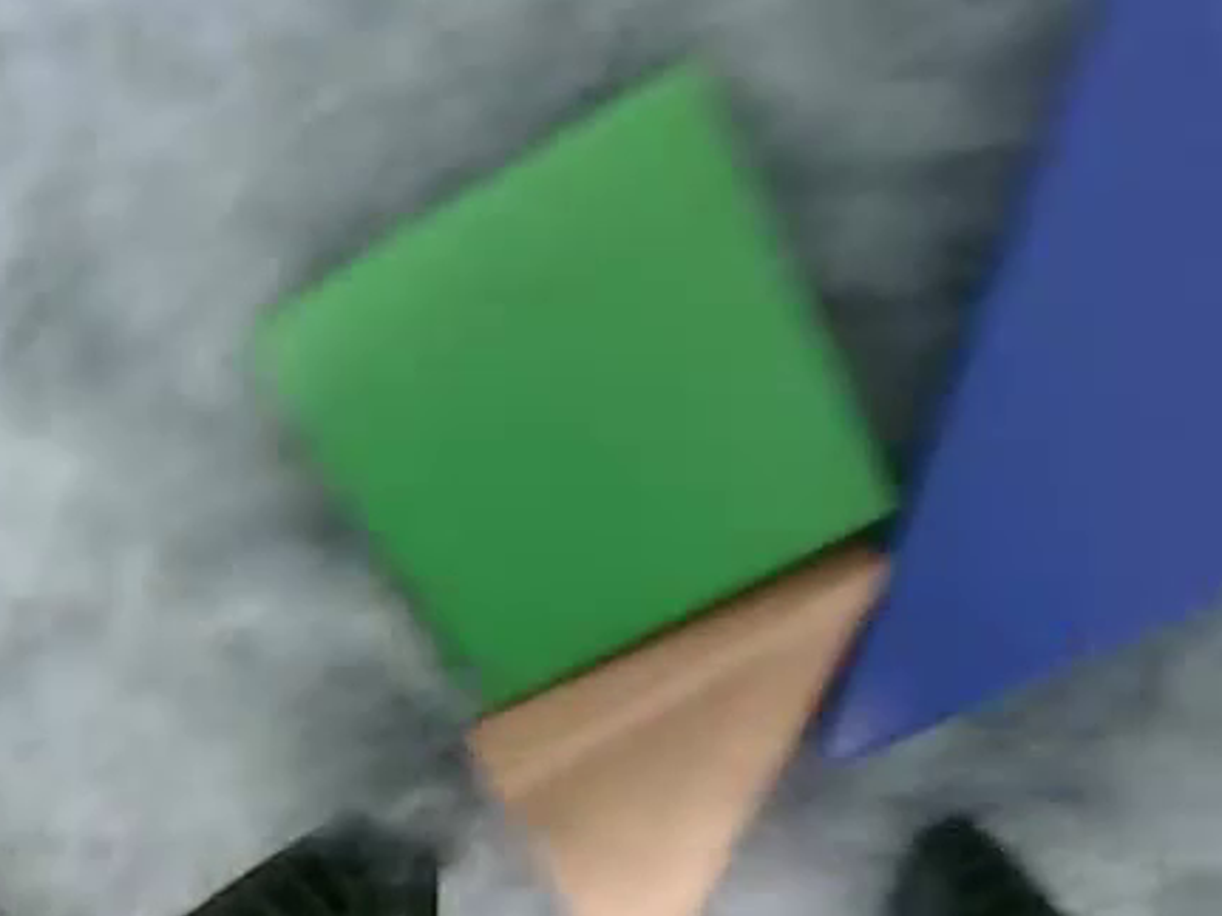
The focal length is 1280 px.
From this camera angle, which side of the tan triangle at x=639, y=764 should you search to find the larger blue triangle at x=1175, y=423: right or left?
right
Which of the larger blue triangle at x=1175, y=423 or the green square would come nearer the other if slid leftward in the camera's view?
the larger blue triangle
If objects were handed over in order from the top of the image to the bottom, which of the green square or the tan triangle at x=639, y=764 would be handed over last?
the tan triangle
